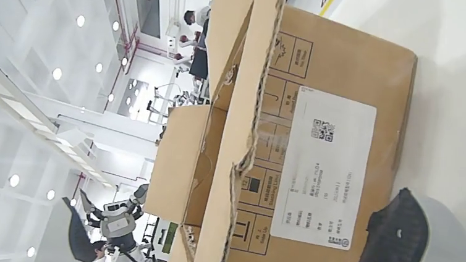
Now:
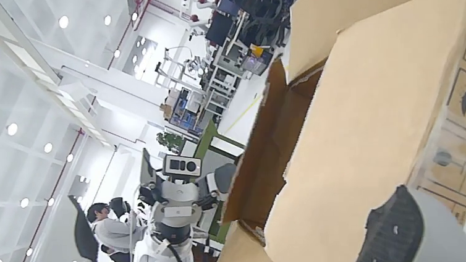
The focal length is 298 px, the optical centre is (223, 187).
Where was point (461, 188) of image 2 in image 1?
[270, 157]
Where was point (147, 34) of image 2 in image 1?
[138, 76]
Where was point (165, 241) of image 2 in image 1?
[116, 250]
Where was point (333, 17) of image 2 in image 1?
[218, 44]
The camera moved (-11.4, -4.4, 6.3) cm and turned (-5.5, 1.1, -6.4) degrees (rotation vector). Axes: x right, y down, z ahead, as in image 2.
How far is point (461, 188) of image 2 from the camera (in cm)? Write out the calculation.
In image 1: (270, 157)
Lens distortion: too large to triangulate
Depth ≈ 17.7 cm
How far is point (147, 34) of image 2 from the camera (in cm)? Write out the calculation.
In image 1: (138, 76)
Lens distortion: small
Without the rotation = (138, 76) rotated by (5.5, -1.1, 6.4) degrees = (143, 32)
Shift in x = 143 − 147 = -4 px, too small to triangulate
Depth ≈ 612.6 cm
